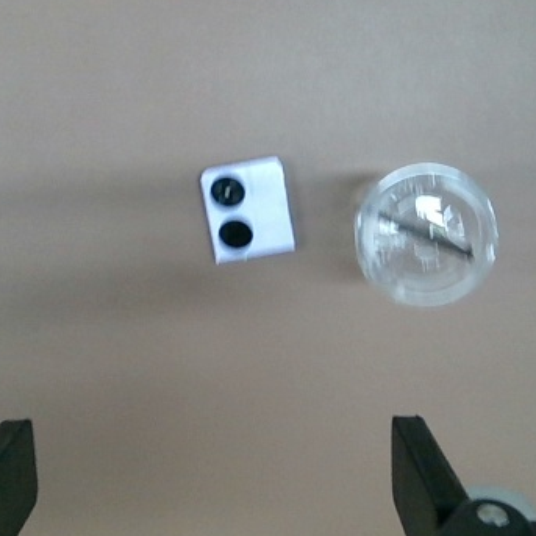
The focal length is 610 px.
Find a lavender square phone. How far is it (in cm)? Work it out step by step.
Pixel: (250, 210)
Edges: (239, 163), (256, 257)
Size in pixels = √((256 − 239)² + (257 − 163)²) = 96 px
Physical size ≈ 8.9 cm
Distance from the camera = focal length × physical size ÷ size in pixels = 610 × 8.9 ÷ 96 = 56.6 cm
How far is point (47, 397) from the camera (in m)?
0.597
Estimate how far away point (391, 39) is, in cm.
53.9
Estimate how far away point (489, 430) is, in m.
0.585
